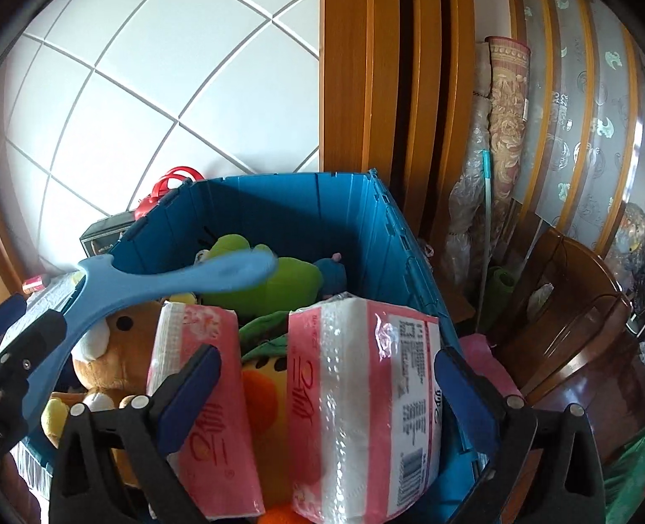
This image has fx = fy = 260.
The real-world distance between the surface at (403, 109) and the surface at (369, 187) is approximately 0.382 metres.
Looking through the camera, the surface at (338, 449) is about 0.088 metres away.
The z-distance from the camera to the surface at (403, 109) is 0.631 metres.
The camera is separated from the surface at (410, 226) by 0.853 metres.
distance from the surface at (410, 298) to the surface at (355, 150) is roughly 0.594 metres
